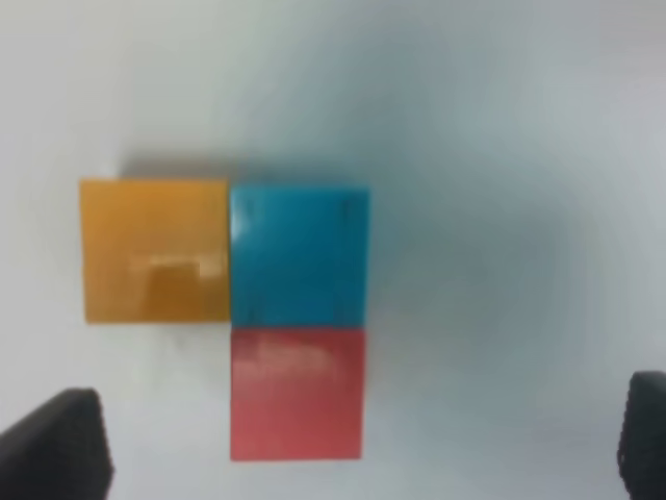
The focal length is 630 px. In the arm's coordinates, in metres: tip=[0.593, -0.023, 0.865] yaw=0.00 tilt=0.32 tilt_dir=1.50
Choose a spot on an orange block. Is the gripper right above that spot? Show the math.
Orange block: at (156, 234)
Spot straight below the gripper: (329, 333)
Gap right in the image ≈ -0.051 m
Gap up in the image ≈ 0.029 m
Image right, in the arm's axes = (cos(yaw), sin(yaw)) = (cos(0.00), sin(0.00)) = (1.000, 0.000)
Image up, in the arm's axes = (-sin(yaw), cos(yaw)) = (0.000, 1.000)
Move = gap right * image right + gap up * image up = -0.051 * (1.000, 0.000) + 0.029 * (0.000, 1.000) = (-0.051, 0.029) m
New position = tip + move = (0.593, -0.023) + (-0.051, 0.029) = (0.542, 0.006) m
Distance to move = sqrt((-0.051)^2 + 0.029^2) = 0.059 m
Lined up (within 0.02 m)? 0.059 >= 0.02, so no
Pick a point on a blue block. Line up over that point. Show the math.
Blue block: at (299, 236)
Spot straight below the gripper: (329, 333)
Gap right in the image ≈ -0.009 m
Gap up in the image ≈ 0.029 m
Image right, in the arm's axes = (cos(yaw), sin(yaw)) = (cos(0.00), sin(0.00)) = (1.000, 0.000)
Image up, in the arm's axes = (-sin(yaw), cos(yaw)) = (0.000, 1.000)
Move = gap right * image right + gap up * image up = -0.009 * (1.000, 0.000) + 0.029 * (0.000, 1.000) = (-0.009, 0.029) m
New position = tip + move = (0.593, -0.023) + (-0.009, 0.029) = (0.584, 0.006) m
Distance to move = sqrt((-0.009)^2 + 0.029^2) = 0.030 m
Lined up before the move (within 0.02 m)? 0.030 >= 0.02, so no
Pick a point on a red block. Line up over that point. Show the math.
Red block: at (297, 377)
Spot straight below the gripper: (329, 333)
Gap right in the image ≈ -0.010 m
Gap up in the image ≈ -0.014 m
Image right, in the arm's axes = (cos(yaw), sin(yaw)) = (cos(0.00), sin(0.00)) = (1.000, 0.000)
Image up, in the arm's axes = (-sin(yaw), cos(yaw)) = (0.000, 1.000)
Move = gap right * image right + gap up * image up = -0.010 * (1.000, 0.000) + (-0.014) * (0.000, 1.000) = (-0.010, -0.014) m
New position = tip + move = (0.593, -0.023) + (-0.010, -0.014) = (0.583, -0.037) m
Distance to move = sqrt((-0.010)^2 + (-0.014)^2) = 0.017 m
Lined up before the move (within 0.02 m)? 0.017 < 0.02, so yes
